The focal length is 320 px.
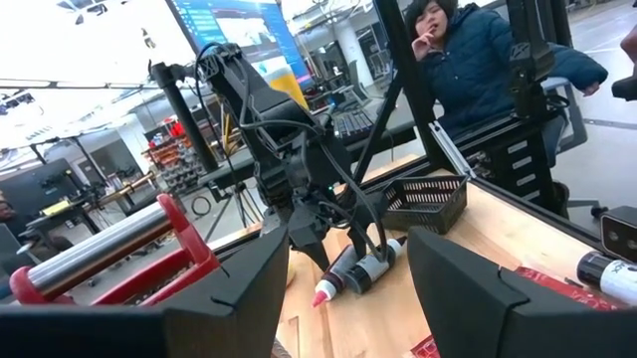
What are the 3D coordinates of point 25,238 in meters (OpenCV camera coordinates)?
(-3.100, 0.589, 3.340)

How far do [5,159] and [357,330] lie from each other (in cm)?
522.1

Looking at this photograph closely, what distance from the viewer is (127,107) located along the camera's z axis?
176.26 inches

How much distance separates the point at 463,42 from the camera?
1.332 metres

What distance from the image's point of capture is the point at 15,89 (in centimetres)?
385.5

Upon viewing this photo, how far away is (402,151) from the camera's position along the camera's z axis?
0.940 m

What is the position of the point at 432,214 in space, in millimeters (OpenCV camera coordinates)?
(165, 48, 480)

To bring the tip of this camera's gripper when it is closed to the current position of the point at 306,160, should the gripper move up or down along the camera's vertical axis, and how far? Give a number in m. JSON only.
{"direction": "up", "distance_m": 0.046}

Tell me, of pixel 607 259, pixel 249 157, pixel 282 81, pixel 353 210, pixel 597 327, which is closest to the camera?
pixel 597 327

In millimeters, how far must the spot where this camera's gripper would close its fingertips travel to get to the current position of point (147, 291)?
249

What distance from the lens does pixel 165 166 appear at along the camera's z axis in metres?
4.657

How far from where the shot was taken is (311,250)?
50.0 cm

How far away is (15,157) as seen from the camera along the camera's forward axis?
393.0 cm

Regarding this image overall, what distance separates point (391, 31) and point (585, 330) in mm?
673

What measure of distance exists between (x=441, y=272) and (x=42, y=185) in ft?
15.305

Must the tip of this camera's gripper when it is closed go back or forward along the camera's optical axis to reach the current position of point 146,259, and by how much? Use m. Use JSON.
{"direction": "forward", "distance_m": 0.179}

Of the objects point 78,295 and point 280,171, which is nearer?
point 78,295

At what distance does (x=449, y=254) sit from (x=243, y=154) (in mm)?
1125

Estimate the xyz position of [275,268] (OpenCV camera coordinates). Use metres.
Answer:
(-0.012, 0.022, 0.083)

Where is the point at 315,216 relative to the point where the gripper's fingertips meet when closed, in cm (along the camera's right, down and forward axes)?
(-1.8, 2.6, 31.4)

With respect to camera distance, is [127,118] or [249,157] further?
[127,118]

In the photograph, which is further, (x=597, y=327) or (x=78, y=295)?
(x=78, y=295)

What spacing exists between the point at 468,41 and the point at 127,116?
463.7cm

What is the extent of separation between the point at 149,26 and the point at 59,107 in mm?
1585

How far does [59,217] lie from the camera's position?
3558mm

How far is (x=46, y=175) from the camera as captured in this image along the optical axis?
11.793ft

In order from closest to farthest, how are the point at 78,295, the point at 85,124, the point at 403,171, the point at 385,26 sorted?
1. the point at 78,295
2. the point at 385,26
3. the point at 403,171
4. the point at 85,124
